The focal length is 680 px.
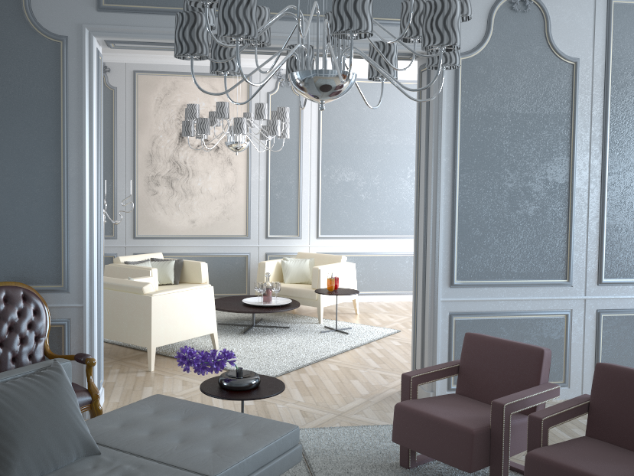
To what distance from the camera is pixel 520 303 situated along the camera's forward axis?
437cm

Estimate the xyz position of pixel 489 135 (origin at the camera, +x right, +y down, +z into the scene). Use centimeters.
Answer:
(107, -64, 424)

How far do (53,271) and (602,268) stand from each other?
134 inches

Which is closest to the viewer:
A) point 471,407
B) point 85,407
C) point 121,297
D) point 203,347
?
point 471,407

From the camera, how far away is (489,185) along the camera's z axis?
4.27 meters

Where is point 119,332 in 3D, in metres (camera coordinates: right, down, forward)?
(-1.49, 0.71, 5.10)

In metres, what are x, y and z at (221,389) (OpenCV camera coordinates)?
(-0.45, 0.72, 3.22)

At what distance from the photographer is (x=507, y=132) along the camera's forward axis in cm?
426

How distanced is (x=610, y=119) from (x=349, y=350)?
266 centimetres

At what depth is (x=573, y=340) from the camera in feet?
14.6

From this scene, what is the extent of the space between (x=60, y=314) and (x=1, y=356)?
17.3 inches

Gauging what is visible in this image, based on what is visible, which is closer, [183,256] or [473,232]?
[473,232]

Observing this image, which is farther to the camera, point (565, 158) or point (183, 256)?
point (183, 256)

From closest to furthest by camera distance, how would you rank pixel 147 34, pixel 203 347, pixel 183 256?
1. pixel 147 34
2. pixel 203 347
3. pixel 183 256

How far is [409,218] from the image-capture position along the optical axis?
26.3ft

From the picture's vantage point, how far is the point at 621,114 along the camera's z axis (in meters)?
4.40

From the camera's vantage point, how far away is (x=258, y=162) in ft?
25.0

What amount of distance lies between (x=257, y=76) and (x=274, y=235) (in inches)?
70.9

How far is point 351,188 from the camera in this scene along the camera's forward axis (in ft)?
25.7

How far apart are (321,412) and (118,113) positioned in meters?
4.53

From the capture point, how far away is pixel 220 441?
2.66m

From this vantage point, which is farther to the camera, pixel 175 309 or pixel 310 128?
pixel 310 128

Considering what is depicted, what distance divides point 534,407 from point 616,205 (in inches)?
73.1
